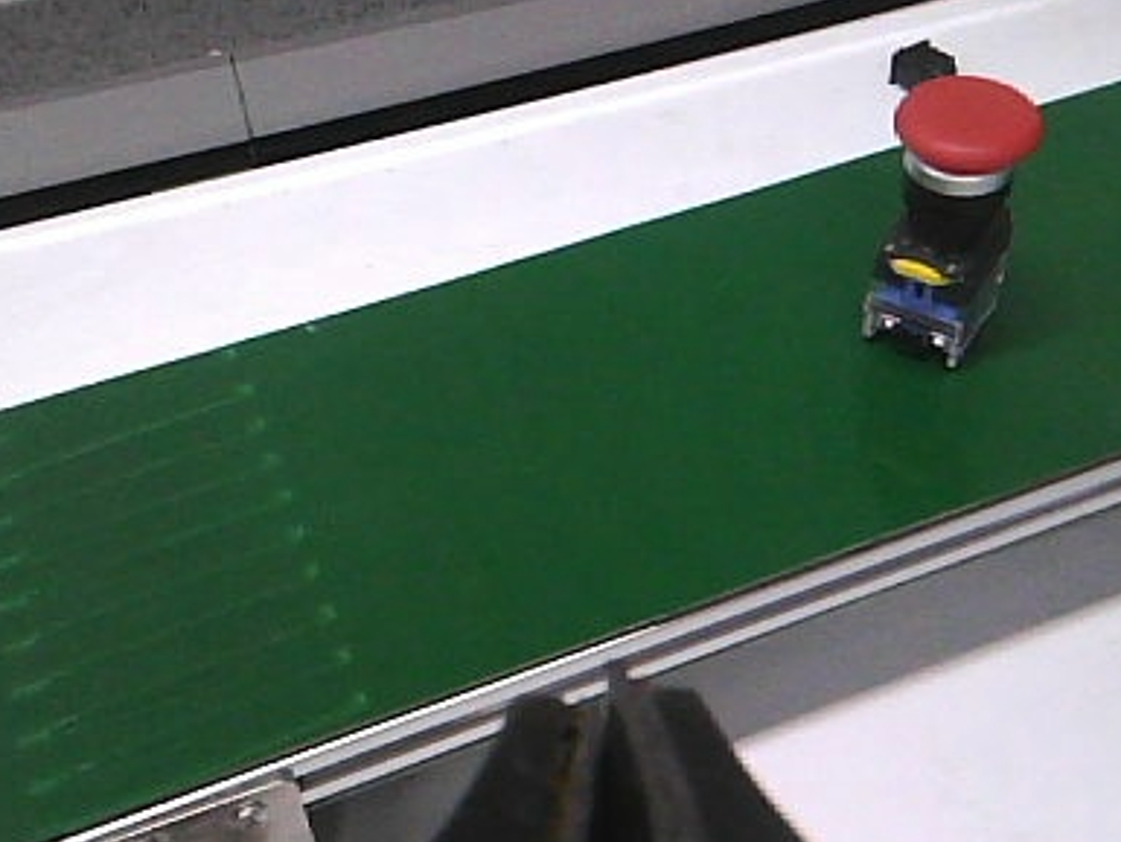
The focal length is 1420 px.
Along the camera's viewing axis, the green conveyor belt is 36.9 centimeters out.
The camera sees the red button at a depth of 36.3 centimeters.
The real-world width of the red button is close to 3.7 centimeters.
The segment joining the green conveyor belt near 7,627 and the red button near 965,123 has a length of 27.6 centimeters.
